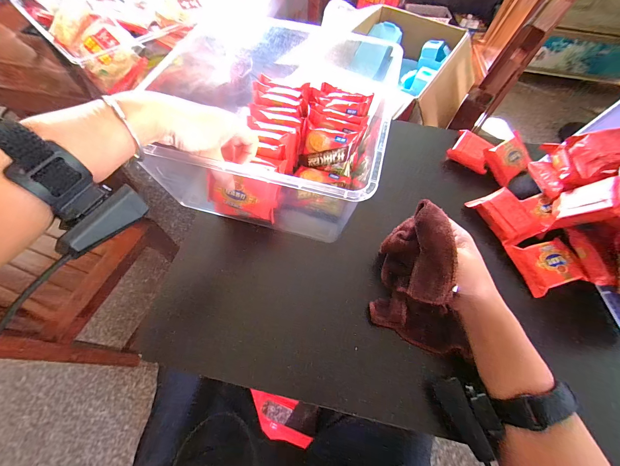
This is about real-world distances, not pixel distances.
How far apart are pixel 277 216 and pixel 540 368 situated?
13.66 inches

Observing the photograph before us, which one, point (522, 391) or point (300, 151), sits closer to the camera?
point (522, 391)

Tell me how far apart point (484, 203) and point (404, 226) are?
0.567 ft

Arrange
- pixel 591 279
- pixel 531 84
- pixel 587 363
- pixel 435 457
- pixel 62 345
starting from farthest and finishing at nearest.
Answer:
pixel 531 84 > pixel 435 457 > pixel 62 345 > pixel 587 363 > pixel 591 279

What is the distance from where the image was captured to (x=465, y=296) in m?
0.280

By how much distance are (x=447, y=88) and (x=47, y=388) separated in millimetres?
1628

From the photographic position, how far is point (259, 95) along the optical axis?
44.0cm

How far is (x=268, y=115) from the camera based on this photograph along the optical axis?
421mm

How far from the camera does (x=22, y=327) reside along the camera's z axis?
2.061ft

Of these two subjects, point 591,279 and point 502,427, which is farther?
point 591,279

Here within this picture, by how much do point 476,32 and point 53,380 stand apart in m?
3.102

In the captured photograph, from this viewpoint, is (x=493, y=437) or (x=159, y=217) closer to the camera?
(x=493, y=437)

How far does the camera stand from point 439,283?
0.931ft

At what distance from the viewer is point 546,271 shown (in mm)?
359

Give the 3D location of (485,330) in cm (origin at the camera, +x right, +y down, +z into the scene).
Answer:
(17.7, 9.8, 26.6)

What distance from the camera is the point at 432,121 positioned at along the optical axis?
2.323 ft

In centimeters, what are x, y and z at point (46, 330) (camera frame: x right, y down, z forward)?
(-64.5, 23.9, 64.7)

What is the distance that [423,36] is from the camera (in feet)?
2.932

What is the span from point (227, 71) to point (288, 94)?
0.949ft

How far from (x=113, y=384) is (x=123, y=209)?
3.449ft

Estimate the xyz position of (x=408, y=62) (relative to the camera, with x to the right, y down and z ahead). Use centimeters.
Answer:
(34.9, -60.3, 93.4)

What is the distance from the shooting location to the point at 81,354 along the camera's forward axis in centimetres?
69.5

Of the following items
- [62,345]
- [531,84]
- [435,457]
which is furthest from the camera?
[531,84]
